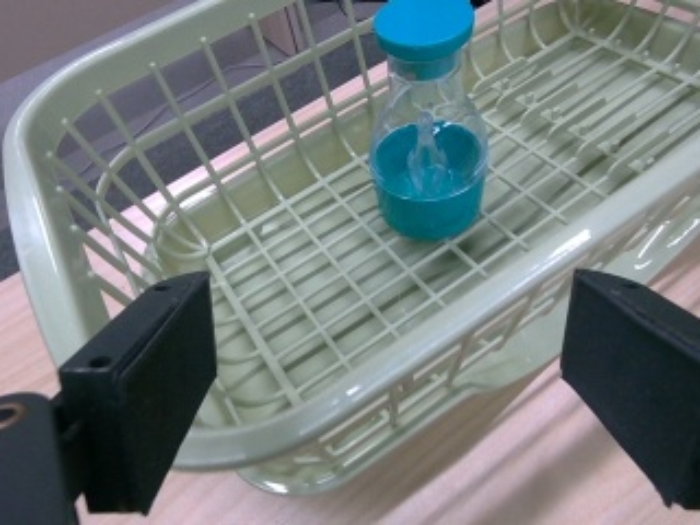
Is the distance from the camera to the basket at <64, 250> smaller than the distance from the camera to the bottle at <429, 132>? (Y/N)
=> Y
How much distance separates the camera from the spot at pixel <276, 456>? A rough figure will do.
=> 11 centimeters
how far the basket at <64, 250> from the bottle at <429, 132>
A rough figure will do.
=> 16 centimeters
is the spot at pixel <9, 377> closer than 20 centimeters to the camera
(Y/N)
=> N
